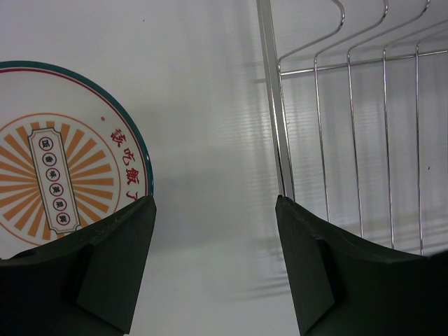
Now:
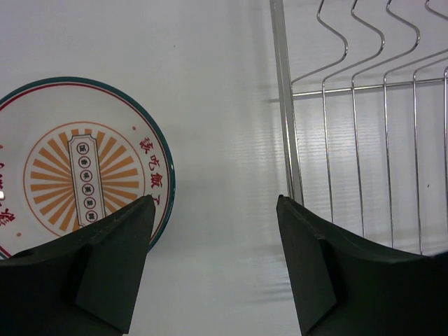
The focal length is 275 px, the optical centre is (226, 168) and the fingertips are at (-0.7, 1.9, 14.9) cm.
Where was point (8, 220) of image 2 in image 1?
out of view
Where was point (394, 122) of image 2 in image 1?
[394, 100]
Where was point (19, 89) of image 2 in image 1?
out of view
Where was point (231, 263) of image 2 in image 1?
[221, 260]
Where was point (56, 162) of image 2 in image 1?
[16, 160]
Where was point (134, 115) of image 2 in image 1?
[101, 104]
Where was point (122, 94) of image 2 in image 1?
[84, 80]
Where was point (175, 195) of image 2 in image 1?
[154, 191]
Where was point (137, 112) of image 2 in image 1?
[104, 100]
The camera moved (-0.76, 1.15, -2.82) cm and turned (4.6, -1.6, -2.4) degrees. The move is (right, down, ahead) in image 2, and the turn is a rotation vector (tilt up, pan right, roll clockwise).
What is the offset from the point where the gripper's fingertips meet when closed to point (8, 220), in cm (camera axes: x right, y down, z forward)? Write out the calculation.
Same point in image 1: out of view, so can't triangulate
Depth ≈ 27.1 cm
Right of the camera ≈ -21.8 cm
Down from the camera ≈ 5.2 cm
From the fingertips = (right, down, depth) − fingertips = (-21.8, 5.2, 27.1) − (-0.7, 1.9, 14.9) = (-21.1, 3.3, 12.2) cm
Between the fingers? no
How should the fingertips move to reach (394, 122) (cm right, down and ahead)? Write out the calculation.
Same point in image 1: (394, 100)
Lens distortion: small
With the camera's turn undone = (394, 100) rotated by (-4.6, 1.6, 2.4) degrees = (404, 129)
Parallax in x = 404 − 394 = 10 px
Pixels from centre = 404 − 226 = 178 px
Depth = (focal length × move right − pixels from centre × move ahead) ÷ parallax = (275 × (-0.76) − 178 × (-2.82)) ÷ 10 = (-209 − (-501.96)) ÷ 10 = 292.96 ÷ 10 = 29.3 cm
Right of the camera ≈ 18.1 cm
Down from the camera ≈ -4.9 cm
From the fingertips = (right, down, depth) − fingertips = (18.1, -4.9, 29.3) − (-0.7, 1.9, 14.9) = (18.8, -6.8, 14.4) cm
Between the fingers? no
